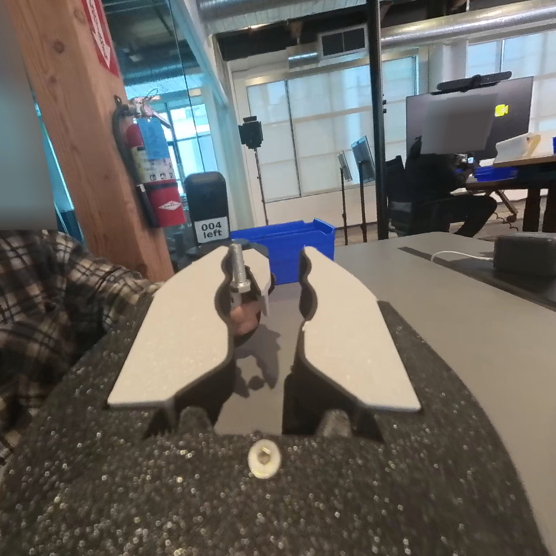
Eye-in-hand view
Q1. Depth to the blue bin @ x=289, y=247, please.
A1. About 0.537 m.

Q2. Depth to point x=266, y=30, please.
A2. About 3.762 m.

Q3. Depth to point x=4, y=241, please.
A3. About 0.337 m.

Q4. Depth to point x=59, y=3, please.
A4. About 0.614 m.

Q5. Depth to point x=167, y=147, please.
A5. About 0.776 m.

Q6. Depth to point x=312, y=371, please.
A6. About 0.071 m.

